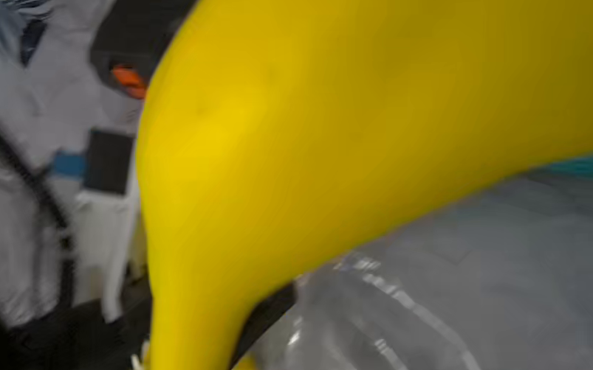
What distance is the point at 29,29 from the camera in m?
0.764

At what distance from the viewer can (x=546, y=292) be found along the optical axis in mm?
340

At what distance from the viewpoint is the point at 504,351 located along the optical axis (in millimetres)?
333

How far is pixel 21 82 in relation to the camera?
71.6 centimetres

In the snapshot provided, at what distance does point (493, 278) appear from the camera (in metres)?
0.353

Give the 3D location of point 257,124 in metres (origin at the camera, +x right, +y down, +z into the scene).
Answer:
(-0.005, -0.006, 0.056)

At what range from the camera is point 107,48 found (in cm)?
50.7

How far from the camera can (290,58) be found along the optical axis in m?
0.055

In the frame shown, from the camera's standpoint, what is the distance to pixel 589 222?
34.9 centimetres

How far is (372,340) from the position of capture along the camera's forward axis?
36.1 cm
